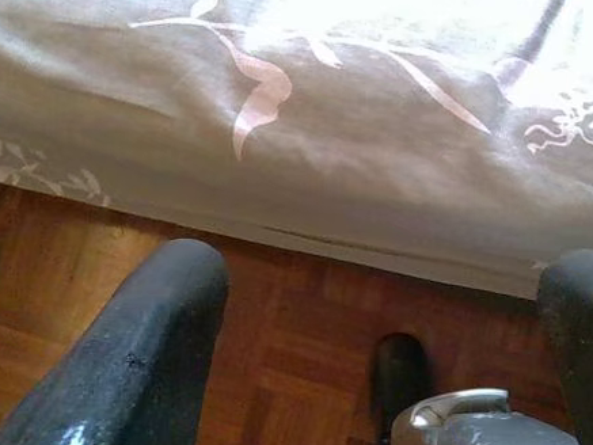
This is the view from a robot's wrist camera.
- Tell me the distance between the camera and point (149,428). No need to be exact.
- 66 millimetres
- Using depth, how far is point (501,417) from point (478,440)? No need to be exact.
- 40 millimetres
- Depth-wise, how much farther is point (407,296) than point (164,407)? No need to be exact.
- 626 millimetres
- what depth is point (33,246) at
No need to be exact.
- 787 millimetres
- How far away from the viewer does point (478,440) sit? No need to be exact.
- 229 millimetres
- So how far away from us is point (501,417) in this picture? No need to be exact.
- 262 millimetres
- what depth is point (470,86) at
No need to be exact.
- 257 millimetres
